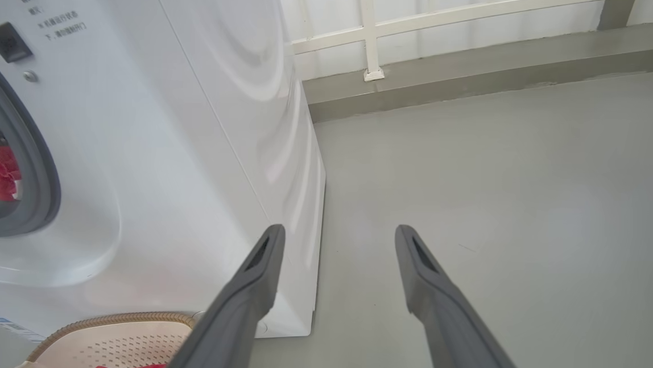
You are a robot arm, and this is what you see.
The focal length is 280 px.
A string stretched from the low grey ledge located at (478,74) to the white railing located at (370,34) would measure 0.37 m.
Seen from the camera, the white railing located at (370,34) lies at a depth of 0.91 m.
The camera sees the low grey ledge located at (478,74) at a depth of 0.86 m.
The surface at (581,84) appears at a camera distance of 0.80 m.
